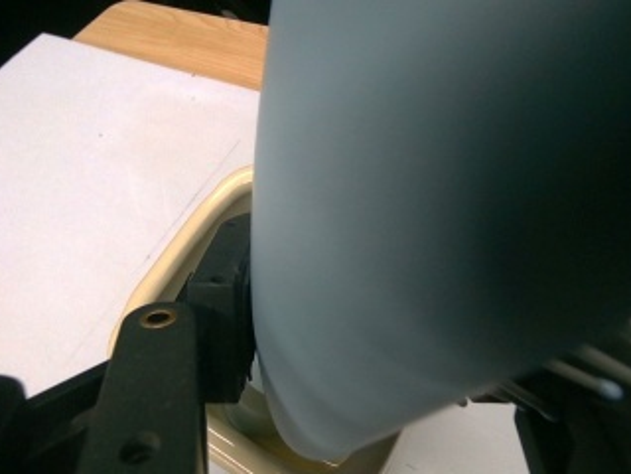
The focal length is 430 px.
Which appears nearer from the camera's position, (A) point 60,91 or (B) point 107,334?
(B) point 107,334

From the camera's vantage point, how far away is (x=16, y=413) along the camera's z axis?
0.056 meters

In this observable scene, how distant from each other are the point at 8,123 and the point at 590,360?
429 mm

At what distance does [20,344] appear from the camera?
24.1 centimetres

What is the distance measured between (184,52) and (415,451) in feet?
1.259

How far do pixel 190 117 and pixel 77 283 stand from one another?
0.144m

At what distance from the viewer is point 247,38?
0.401 meters

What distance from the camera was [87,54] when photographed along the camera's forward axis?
388mm

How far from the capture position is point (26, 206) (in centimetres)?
29.8

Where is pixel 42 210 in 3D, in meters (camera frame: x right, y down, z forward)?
(-0.190, -0.019, 0.294)

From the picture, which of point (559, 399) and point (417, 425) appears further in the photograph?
point (417, 425)

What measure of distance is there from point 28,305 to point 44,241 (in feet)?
0.148

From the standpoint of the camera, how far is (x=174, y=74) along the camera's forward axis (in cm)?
35.4

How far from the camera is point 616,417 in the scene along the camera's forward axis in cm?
5.5

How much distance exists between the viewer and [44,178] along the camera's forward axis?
310mm

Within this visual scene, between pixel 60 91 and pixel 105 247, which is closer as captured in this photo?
pixel 105 247

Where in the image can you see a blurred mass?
[484,198]

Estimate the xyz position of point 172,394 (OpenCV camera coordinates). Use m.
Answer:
(-0.019, 0.021, 0.057)
